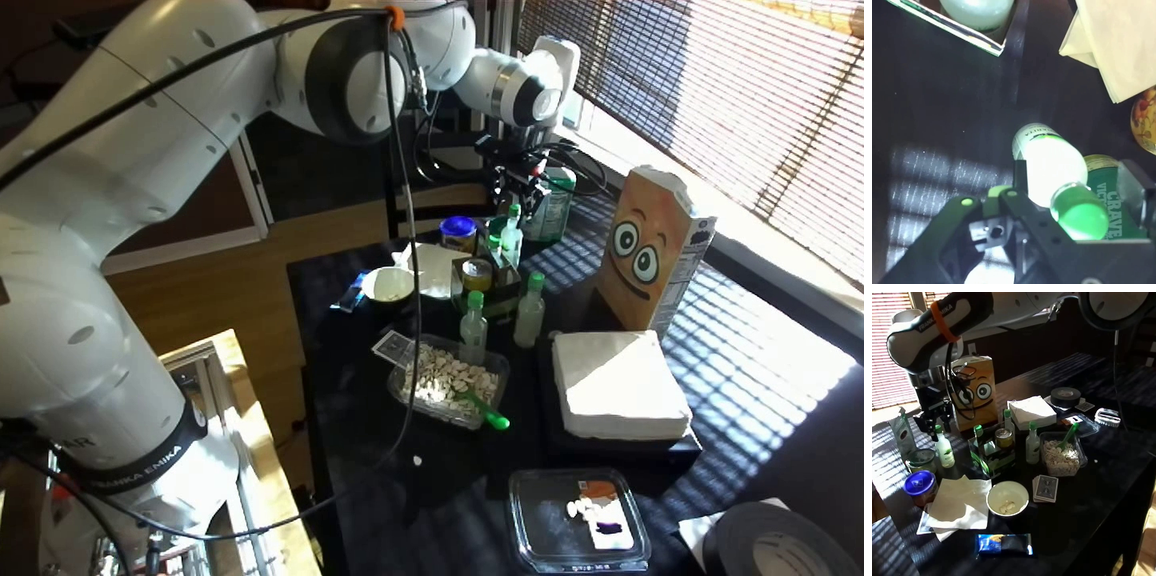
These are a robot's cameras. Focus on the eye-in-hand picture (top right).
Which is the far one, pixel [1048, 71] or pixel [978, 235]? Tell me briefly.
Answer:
It's pixel [1048, 71].
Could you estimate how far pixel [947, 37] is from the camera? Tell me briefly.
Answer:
Pixel [947, 37] sits about 10.5in away.
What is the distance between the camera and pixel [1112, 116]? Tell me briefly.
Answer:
Roughly 11.6in from the viewpoint.
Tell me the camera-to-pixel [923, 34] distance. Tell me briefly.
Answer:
Maybe 10.5in.
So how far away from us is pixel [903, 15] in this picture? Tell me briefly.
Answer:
Around 10.3in.
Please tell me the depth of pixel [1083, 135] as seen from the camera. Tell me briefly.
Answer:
Pixel [1083, 135] sits about 11.7in away.
